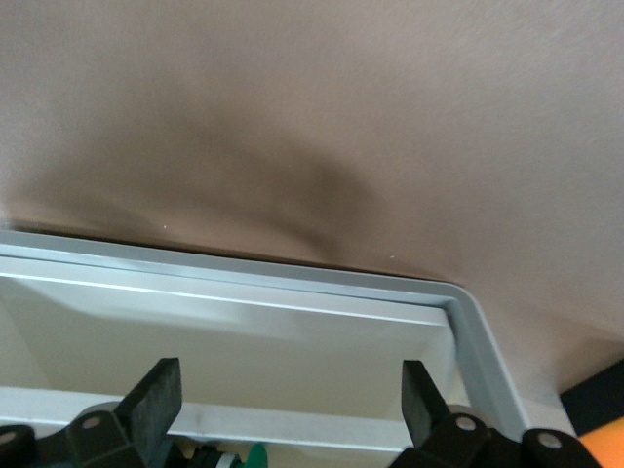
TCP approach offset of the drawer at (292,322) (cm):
4.9
